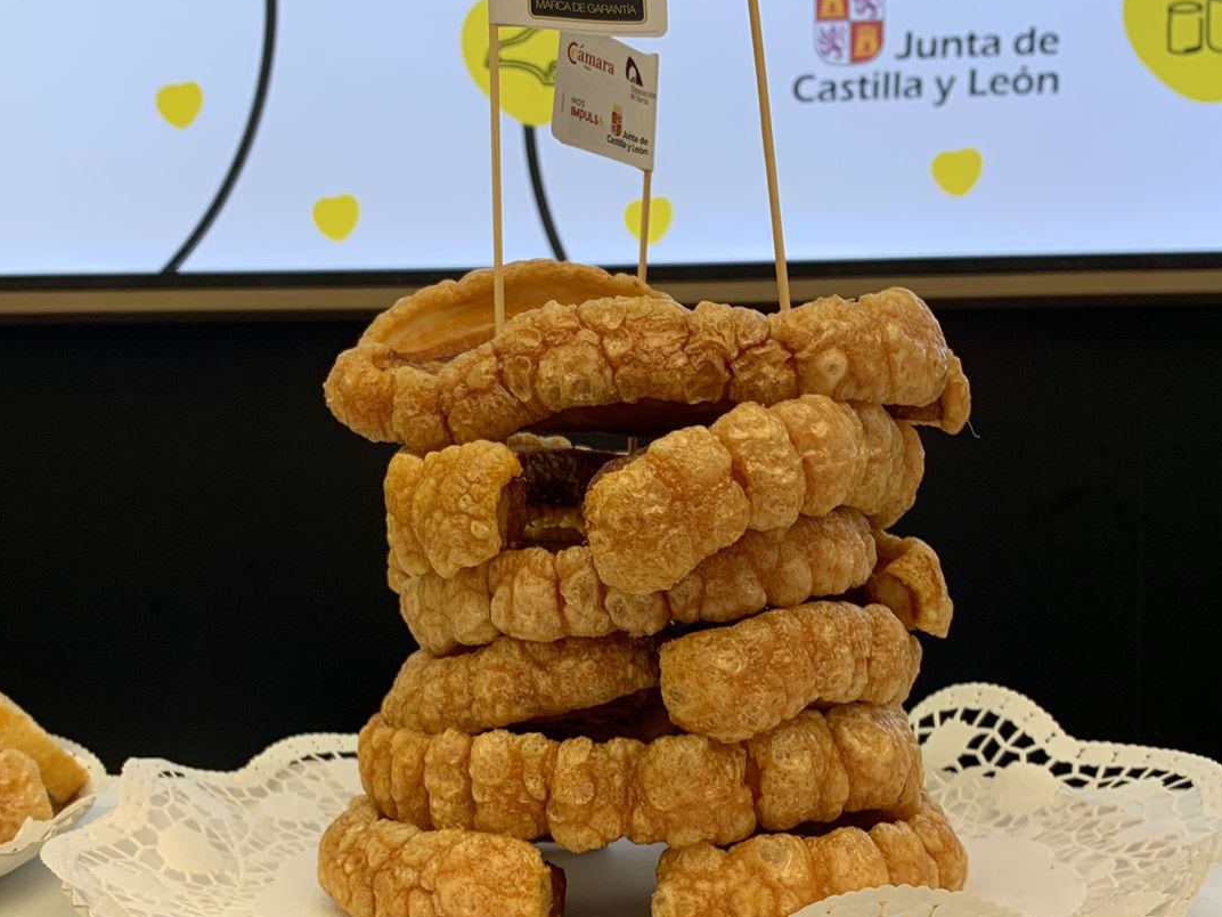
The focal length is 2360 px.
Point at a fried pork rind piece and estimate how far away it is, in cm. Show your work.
Pixel: (625, 355)
Edges: (335, 365), (946, 350)
Size in pixels = sqrt((946 - 335)**2 + (365 - 350)**2) = 611 px
Real size ~ 17.6 cm
Depth = focal length * real size / size in pixels = 2360 * 17.6 / 611 = 68.0 cm
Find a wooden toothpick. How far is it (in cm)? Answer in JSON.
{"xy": [766, 140], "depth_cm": 69.7}
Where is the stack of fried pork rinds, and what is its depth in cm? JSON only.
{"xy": [643, 606], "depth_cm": 67.3}
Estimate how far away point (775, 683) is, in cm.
66.2
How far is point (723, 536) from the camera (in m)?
0.649
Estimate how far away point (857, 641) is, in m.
0.683
